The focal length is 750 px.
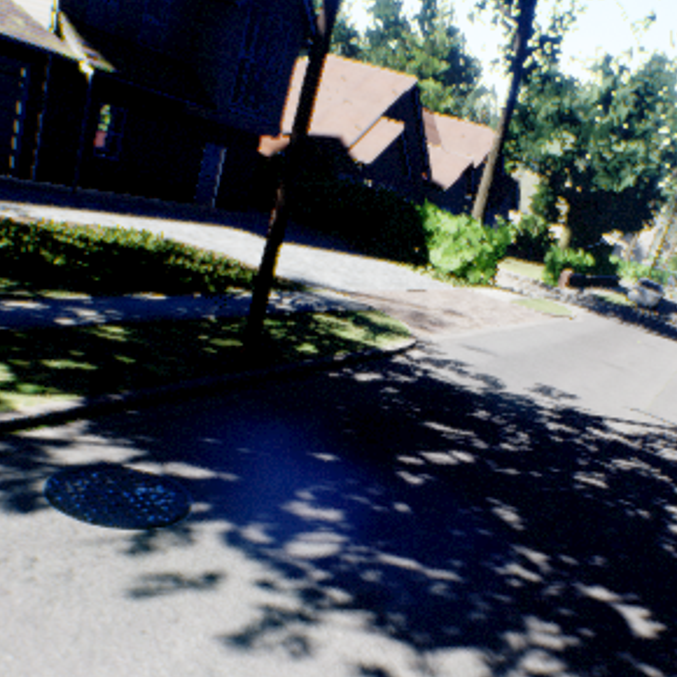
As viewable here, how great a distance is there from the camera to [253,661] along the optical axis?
4.60m

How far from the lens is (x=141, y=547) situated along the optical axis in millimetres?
5598

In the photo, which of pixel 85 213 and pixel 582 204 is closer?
pixel 85 213

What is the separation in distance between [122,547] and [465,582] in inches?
111

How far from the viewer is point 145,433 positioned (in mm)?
7687

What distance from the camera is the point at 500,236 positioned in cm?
2874

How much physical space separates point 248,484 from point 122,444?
4.15 feet

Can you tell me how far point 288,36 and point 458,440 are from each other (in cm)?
2230

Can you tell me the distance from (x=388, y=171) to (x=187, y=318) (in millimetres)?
27901

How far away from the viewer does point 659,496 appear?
32.6 feet

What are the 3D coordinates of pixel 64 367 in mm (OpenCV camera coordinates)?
(-2960, 377, 8566)

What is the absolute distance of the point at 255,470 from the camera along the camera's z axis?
744cm

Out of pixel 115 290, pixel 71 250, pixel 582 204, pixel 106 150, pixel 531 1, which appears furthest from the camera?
pixel 582 204

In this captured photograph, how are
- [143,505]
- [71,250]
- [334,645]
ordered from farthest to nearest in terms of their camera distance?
[71,250] → [143,505] → [334,645]

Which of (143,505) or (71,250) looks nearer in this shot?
(143,505)

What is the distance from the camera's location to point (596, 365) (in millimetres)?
19130

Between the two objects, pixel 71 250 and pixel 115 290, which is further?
pixel 71 250

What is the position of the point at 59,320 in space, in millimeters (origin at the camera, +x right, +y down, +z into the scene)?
(-3564, -156, 10222)

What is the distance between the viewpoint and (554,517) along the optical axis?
8.19 meters

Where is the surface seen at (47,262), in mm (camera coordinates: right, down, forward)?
(-4805, -1179, 13366)

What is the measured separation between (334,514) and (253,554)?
1216 millimetres

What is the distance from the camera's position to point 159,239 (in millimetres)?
19259

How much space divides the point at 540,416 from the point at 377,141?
1029 inches
